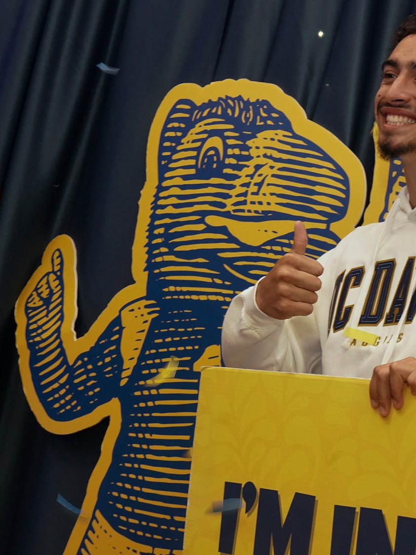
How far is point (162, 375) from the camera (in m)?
1.888
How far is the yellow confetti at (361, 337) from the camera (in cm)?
136.2
